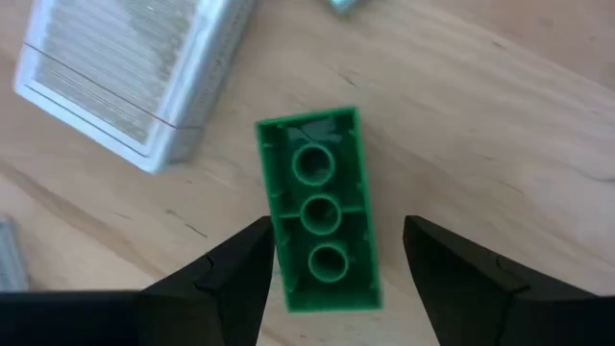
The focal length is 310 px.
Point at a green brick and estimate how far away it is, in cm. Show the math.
Pixel: (310, 149)
Edges: (272, 219), (368, 207)
Apparent size = sqrt((368 - 272)^2 + (219 - 207)^2) = 97 px
Actual size ≈ 3.1 cm
Depth = focal length * actual size / apparent size = 310 * 3.1 / 97 = 9.9 cm
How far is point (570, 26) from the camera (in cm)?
9.6
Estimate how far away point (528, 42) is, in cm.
9.9
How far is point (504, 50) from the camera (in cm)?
10.0
